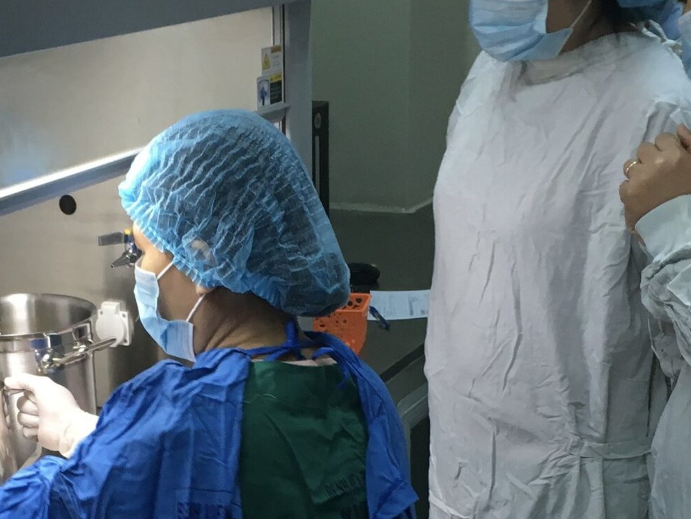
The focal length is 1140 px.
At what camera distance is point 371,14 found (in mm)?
2999

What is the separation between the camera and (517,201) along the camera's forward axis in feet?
5.66

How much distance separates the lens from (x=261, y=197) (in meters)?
1.33

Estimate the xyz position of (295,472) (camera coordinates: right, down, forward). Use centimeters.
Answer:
(-5, 23, 123)

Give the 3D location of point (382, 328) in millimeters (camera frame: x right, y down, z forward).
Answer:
(63, 126, 2087)

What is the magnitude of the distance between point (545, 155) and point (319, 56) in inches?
57.6

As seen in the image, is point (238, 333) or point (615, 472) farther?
point (615, 472)

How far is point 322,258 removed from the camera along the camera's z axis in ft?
4.54

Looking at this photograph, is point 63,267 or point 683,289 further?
point 63,267

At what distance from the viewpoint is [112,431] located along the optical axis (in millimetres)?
1206

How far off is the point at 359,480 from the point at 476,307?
0.53m

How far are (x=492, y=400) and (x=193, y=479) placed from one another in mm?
696

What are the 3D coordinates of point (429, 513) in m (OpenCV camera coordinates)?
(0.14, 0.44, 1.99)

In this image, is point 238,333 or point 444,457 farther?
point 444,457

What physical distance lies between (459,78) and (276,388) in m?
2.13

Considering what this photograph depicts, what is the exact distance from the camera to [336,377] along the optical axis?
132cm

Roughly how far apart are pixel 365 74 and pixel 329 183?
0.32 metres

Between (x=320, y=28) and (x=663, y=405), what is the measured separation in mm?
1655

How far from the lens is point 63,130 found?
5.88ft

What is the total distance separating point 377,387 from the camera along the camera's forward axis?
54.9 inches

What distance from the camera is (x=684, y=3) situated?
1.72 meters
